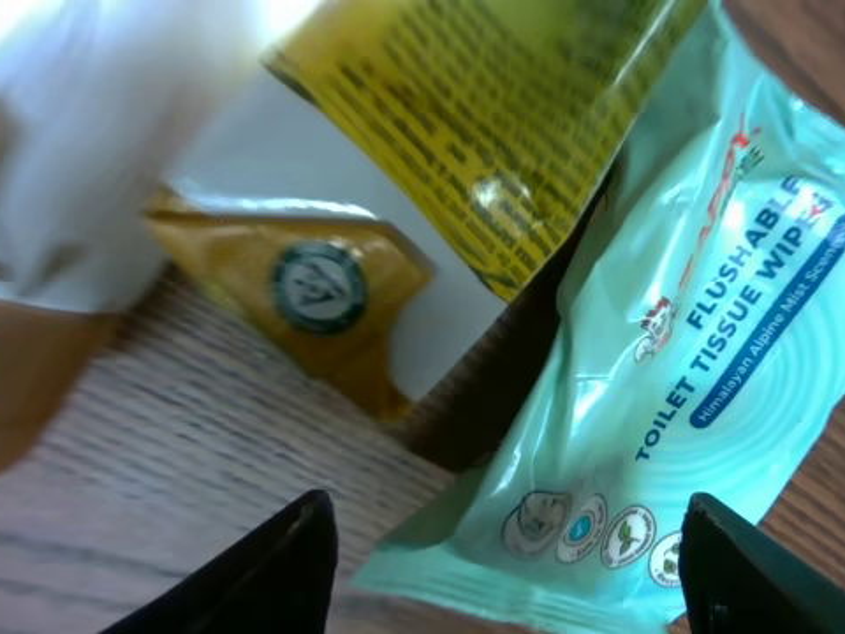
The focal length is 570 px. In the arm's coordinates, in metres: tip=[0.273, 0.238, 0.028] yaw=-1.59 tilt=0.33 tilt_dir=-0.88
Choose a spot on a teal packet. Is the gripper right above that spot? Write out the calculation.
Teal packet: pixel (731, 293)
Spot straight below the gripper: (494, 502)
Error right in the picture ~ 0.044 m
Error up in the picture ~ 0.036 m
Picture right, in the arm's axes = (cos(yaw), sin(yaw)) = (cos(-1.59), sin(-1.59)) = (-0.019, -1.000)
Picture up, in the arm's axes = (-sin(yaw), cos(yaw)) = (1.000, -0.019)
Move = error right * picture right + error up * picture up = 0.044 * (-0.019, -1.000) + 0.036 * (1.000, -0.019) = (0.035, -0.045) m
New position = tip + move = (0.273, 0.238) + (0.035, -0.045) = (0.308, 0.193) m
Distance to move = sqrt(0.035**2 + (-0.045)**2) = 0.057 m
Lined up (within 0.02 m)? 0.057 >= 0.02, so no
